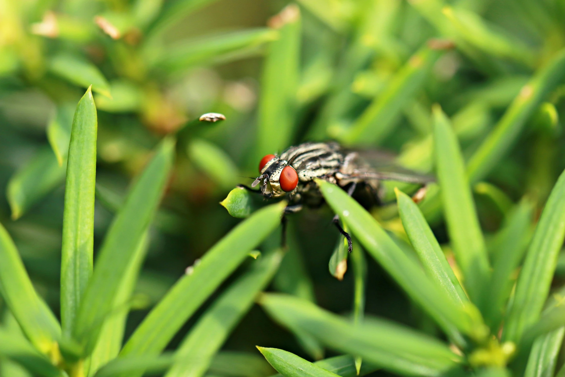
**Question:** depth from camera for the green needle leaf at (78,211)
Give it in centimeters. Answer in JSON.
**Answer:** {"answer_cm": 3.5}

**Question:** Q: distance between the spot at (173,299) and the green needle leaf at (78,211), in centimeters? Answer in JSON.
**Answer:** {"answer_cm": 0.7}

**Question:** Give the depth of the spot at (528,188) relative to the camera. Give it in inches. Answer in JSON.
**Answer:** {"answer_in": 2.0}

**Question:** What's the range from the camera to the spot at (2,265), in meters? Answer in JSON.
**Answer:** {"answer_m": 0.032}

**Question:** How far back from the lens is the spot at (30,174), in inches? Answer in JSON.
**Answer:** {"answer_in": 1.8}

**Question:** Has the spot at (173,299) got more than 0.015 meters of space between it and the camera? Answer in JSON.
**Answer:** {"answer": true}

